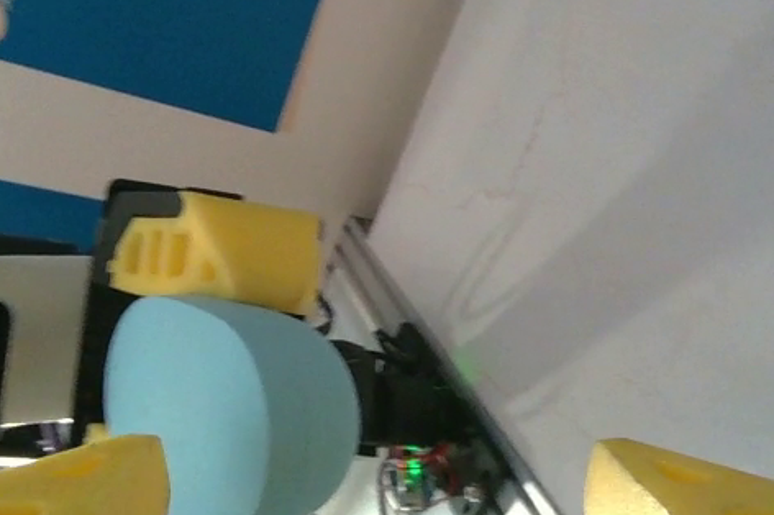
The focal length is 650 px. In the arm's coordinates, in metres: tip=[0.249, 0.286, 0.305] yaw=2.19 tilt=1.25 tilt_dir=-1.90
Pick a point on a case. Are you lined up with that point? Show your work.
Case: pixel (232, 415)
Going straight down, the gripper lands: right of the picture
Error right in the picture ≈ -0.017 m
Error up in the picture ≈ 0.007 m
Picture right, in the arm's axes = (cos(yaw), sin(yaw)) = (cos(2.19), sin(2.19)) = (-0.580, 0.814)
Picture up, in the arm's axes = (-sin(yaw), cos(yaw)) = (-0.814, -0.580)
Move = error right · picture right + error up · picture up = -0.017 · (-0.580, 0.814) + 0.007 · (-0.814, -0.580) = (0.004, -0.018) m
Target = tip + move = (0.249, 0.286) + (0.004, -0.018) = (0.253, 0.268) m
Length of the move = √(0.004² + (-0.018)²) = 0.018 m
Lined up (within 0.02 m)? 0.018 < 0.02, so yes
